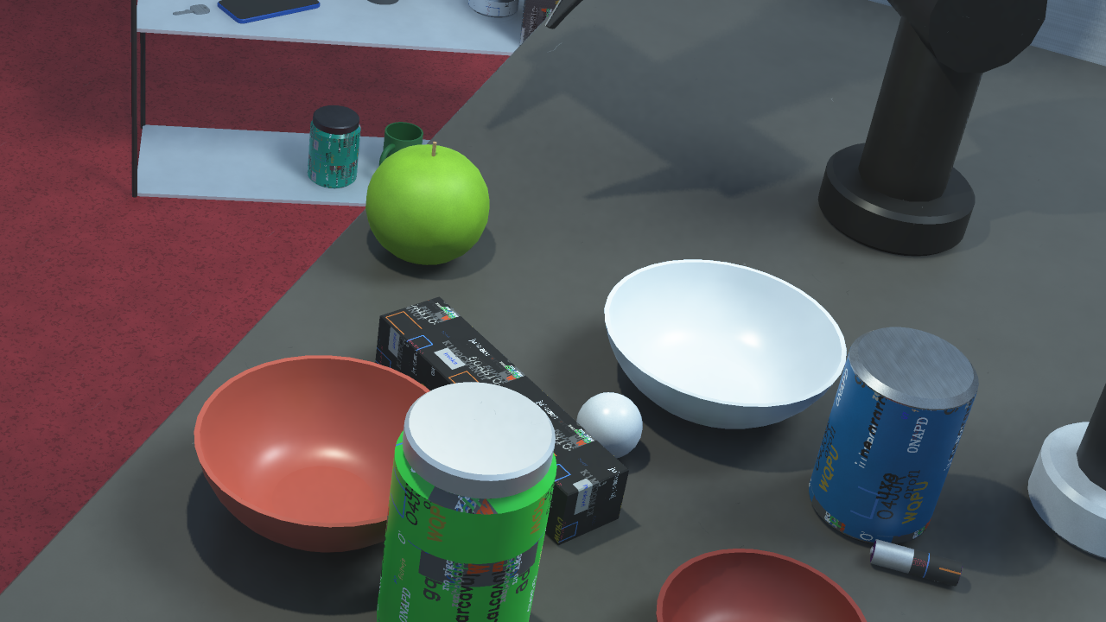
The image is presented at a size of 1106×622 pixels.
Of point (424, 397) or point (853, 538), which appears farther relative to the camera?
point (853, 538)

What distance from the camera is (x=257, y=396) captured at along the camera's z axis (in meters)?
0.958

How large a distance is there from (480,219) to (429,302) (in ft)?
0.325

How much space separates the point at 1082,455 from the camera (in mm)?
1011

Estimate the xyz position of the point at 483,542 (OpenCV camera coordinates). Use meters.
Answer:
(-0.033, 0.109, 0.795)

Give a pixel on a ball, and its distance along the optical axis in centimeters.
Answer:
(612,422), 98.7 centimeters

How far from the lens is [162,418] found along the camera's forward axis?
236.8 centimetres

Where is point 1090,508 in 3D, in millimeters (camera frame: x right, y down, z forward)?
(315, 116, 987)

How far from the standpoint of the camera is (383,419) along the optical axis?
97.4 cm

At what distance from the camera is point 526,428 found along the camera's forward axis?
0.809m

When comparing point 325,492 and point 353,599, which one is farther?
point 325,492

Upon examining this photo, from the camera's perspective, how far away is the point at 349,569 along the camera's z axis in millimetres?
907

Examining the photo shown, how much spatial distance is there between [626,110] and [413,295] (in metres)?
0.333

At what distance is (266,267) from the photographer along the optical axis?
2701 millimetres

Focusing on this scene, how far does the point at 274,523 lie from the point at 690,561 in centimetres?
22.2

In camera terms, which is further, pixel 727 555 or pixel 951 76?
pixel 951 76

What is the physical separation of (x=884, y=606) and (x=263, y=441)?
0.362 m

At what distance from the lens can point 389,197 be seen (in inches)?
43.66

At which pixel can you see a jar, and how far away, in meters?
(467,507), 0.785 meters
